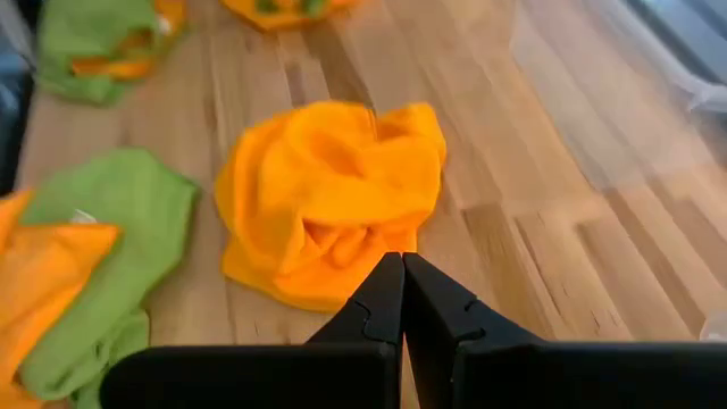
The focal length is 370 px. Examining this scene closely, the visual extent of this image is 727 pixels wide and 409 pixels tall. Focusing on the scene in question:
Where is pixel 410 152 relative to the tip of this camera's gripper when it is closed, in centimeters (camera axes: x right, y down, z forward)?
(2.5, -6.5, 21.7)

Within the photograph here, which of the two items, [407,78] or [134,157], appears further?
[407,78]

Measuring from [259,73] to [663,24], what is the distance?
487 millimetres

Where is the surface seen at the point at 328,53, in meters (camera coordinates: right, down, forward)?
(-0.052, -0.188, 0.458)

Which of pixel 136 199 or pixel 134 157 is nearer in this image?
pixel 136 199

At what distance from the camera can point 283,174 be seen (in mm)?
315

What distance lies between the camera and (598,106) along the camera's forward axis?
1.282 ft

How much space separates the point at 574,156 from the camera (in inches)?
14.40

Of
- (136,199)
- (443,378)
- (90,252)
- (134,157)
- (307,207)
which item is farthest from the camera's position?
(134,157)

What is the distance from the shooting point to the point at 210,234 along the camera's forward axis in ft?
1.180

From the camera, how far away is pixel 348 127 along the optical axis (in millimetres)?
361

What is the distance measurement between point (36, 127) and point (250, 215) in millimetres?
346

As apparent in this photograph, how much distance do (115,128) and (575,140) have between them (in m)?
0.514

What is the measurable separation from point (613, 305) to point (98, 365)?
0.414 meters

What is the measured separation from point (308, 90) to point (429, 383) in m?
0.406

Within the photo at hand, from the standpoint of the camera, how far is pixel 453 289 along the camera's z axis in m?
0.080

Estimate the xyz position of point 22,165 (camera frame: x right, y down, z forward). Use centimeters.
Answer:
(-39.8, -4.6, 41.6)

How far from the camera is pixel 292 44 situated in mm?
470

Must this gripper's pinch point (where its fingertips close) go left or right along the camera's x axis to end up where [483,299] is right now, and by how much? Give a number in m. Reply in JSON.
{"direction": "right", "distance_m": 0.085}

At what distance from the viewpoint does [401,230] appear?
31.7 cm

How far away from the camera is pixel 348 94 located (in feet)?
1.397

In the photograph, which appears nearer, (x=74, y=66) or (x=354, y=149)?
(x=354, y=149)

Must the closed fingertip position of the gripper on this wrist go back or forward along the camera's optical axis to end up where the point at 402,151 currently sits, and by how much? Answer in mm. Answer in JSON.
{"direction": "forward", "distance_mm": 216}

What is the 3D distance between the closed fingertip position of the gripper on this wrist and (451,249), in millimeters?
235

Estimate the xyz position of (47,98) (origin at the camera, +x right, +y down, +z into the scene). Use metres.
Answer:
(-0.410, -0.136, 0.462)

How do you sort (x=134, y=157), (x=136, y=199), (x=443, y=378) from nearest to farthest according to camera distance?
(x=443, y=378), (x=136, y=199), (x=134, y=157)

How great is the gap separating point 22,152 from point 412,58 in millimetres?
472
